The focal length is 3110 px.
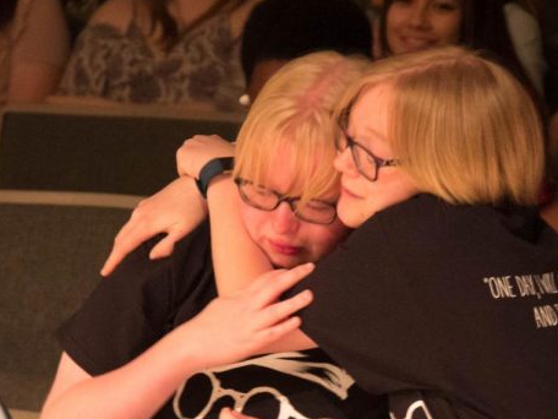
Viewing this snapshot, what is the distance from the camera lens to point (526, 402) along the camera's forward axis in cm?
336

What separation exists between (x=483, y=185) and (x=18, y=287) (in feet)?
8.91

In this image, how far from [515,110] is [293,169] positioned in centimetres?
35

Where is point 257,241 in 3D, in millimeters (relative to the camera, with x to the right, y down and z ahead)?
(-27, 41, 3938)

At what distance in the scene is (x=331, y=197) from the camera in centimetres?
390

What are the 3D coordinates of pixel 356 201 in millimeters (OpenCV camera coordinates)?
(92, -9, 3697)

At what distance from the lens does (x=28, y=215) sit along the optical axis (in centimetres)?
623

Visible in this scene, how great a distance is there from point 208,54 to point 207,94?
0.35 feet

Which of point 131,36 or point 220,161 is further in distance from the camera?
point 131,36

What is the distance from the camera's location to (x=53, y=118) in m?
7.22

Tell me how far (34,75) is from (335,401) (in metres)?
4.81

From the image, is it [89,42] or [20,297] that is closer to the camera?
[20,297]

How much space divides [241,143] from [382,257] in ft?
1.78

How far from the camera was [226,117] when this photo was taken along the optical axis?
22.5 ft

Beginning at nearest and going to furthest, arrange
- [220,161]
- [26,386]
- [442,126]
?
[442,126] < [220,161] < [26,386]

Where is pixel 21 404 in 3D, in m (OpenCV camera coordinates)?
(-0.50, 0.38, 6.08)

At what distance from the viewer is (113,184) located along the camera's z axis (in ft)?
23.2

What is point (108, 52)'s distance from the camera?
812cm

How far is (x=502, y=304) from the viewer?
342cm

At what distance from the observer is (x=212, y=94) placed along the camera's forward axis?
7801 millimetres

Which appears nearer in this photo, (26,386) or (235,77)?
(26,386)

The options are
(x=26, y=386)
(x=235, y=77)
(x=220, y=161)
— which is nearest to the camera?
(x=220, y=161)

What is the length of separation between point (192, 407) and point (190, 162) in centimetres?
51
